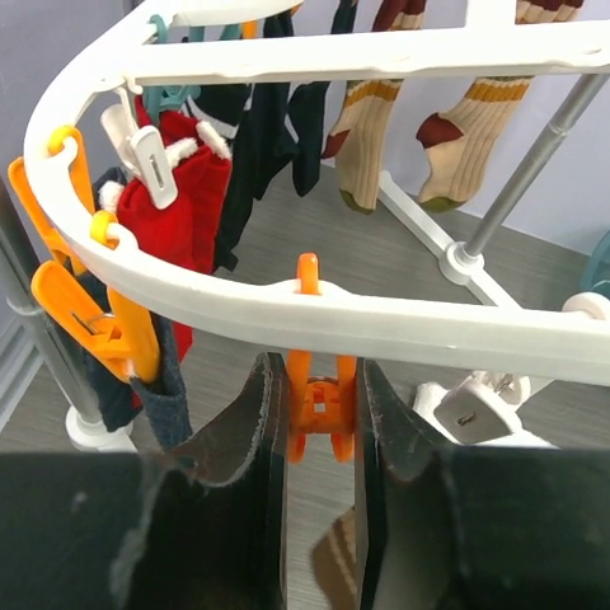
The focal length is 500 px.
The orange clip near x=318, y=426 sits 0.9 in from the gripper's fingertips.
